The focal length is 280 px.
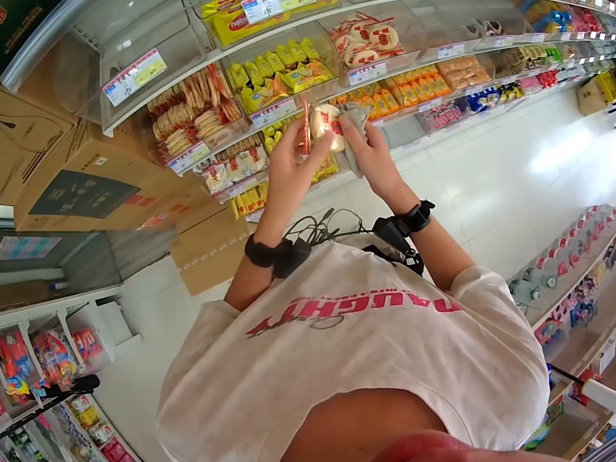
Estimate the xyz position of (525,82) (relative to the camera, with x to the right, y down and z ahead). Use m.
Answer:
(1.259, -0.880, 1.058)

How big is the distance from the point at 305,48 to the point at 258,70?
0.135 metres

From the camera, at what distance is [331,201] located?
5.217 ft

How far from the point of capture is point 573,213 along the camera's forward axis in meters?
1.426

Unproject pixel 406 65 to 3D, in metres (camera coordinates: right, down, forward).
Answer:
(0.265, -0.462, 0.625)

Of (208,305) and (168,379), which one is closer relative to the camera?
(168,379)

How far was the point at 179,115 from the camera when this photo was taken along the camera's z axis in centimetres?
60.4

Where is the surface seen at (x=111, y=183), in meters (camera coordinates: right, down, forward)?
(-0.513, -0.118, 0.570)

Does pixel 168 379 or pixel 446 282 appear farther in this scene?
pixel 446 282

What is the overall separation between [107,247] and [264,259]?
200.9cm

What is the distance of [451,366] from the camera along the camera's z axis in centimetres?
20.6

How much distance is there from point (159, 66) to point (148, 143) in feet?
1.154

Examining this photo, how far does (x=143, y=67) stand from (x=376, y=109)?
777 millimetres

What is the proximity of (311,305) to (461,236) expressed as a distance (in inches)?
69.90

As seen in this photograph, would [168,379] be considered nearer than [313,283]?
Yes

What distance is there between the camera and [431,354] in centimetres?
22.1

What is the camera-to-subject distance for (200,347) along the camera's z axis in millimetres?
291

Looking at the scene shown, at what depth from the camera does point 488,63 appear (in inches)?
31.93

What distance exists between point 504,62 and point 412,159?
85.5 centimetres

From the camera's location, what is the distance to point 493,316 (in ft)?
0.912

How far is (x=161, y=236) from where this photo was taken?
1690 millimetres
